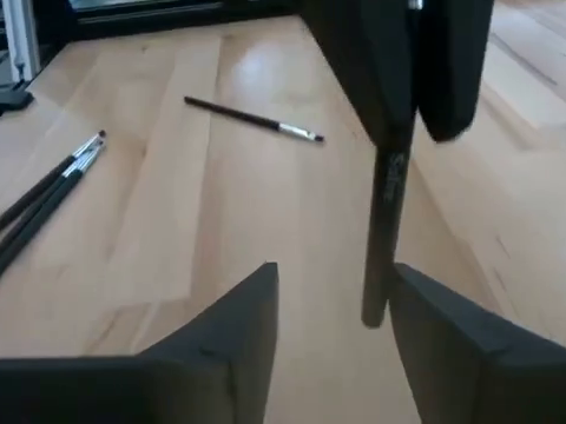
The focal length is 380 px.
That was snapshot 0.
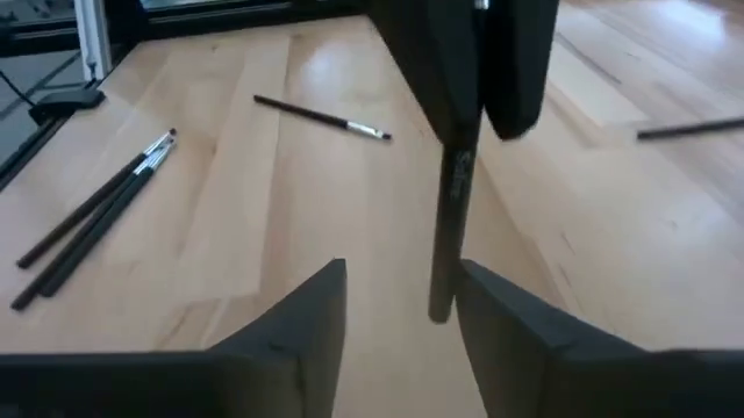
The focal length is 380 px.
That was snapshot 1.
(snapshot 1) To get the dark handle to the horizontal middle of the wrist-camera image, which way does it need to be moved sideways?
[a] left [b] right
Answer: b
